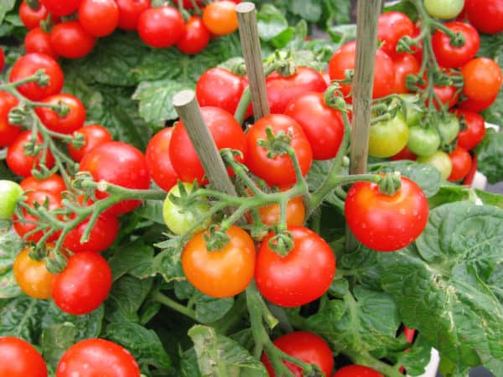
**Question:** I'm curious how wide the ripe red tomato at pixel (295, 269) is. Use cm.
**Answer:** 3.2

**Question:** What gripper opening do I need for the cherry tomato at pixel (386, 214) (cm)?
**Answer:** 3.3

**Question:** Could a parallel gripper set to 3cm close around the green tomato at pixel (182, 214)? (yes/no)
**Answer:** Yes

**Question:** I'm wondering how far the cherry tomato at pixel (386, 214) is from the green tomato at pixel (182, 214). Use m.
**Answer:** 0.081

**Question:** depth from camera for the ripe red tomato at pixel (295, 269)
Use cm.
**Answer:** 27.2

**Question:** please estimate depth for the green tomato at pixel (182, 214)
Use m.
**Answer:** 0.274

